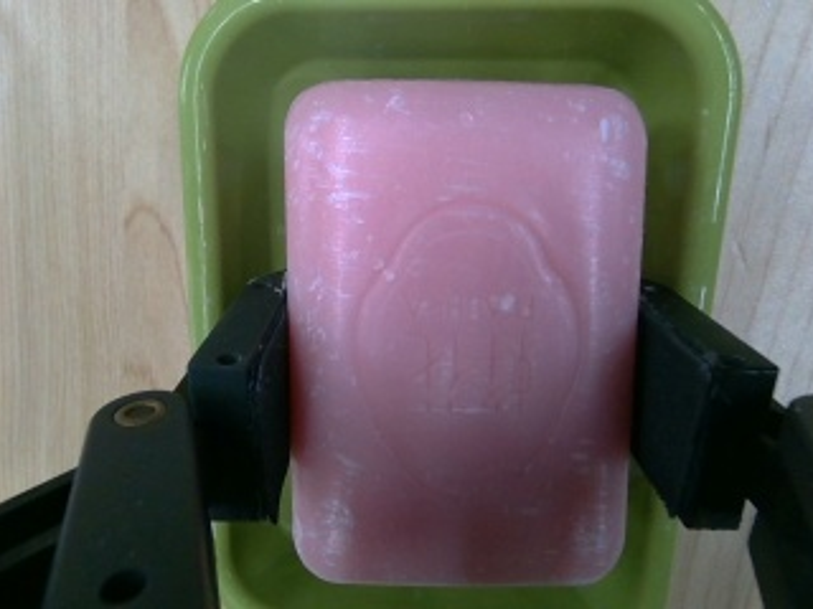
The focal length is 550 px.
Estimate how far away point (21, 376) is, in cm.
14.7
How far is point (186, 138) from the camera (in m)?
0.09
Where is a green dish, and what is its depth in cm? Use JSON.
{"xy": [649, 46], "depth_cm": 8.8}
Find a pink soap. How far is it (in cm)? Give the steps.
Pixel: (466, 183)
Edges: (293, 333), (633, 333)
Size in pixels = 633 - 293 = 340 px
Real size ~ 4.7 cm
Distance = focal length * real size / size in pixels = 550 * 4.7 / 340 = 7.6 cm
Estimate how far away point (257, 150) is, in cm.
10.3
